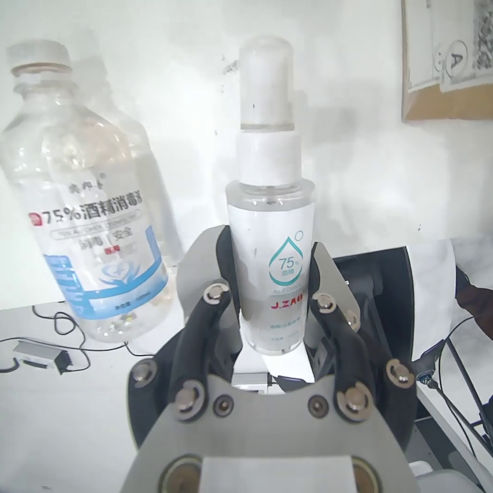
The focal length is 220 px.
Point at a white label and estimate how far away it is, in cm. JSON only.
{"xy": [272, 243], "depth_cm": 9.8}
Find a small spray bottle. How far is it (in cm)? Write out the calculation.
Pixel: (270, 202)
Edge pixels: (227, 196), (313, 194)
Span in pixels = √((313 - 227)² + (196 - 194)²) = 86 px
Physical span ≈ 3.8 cm
Depth = focal length × physical span / span in pixels = 220 × 3.8 / 86 = 9.7 cm
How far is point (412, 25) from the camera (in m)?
0.119
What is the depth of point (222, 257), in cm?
10.9
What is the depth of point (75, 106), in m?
0.118
